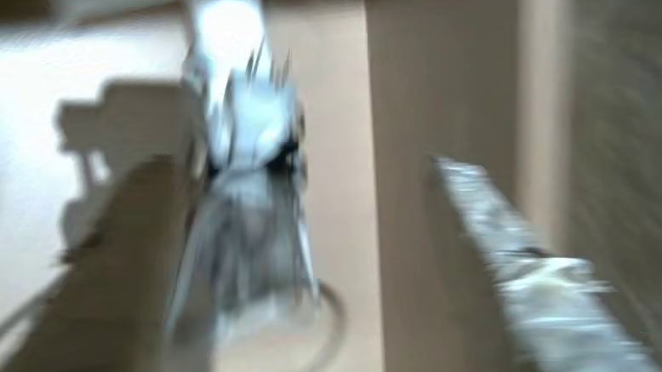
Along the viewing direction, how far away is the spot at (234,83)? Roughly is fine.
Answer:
Somewhere near 0.24 m.
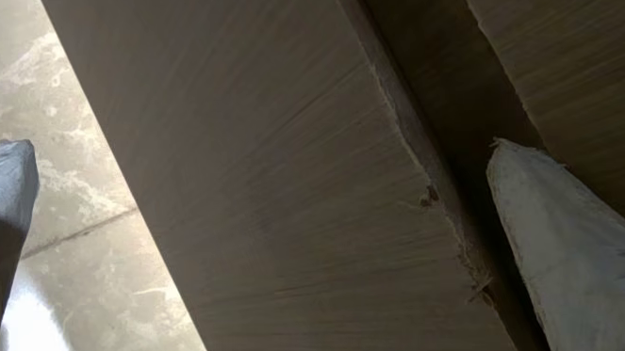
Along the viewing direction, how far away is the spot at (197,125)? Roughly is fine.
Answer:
Somewhere near 0.22 m.
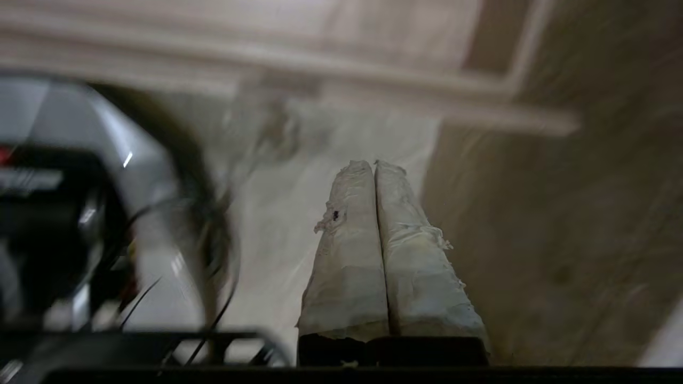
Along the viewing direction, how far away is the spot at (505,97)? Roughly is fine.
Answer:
Somewhere near 0.40 m.
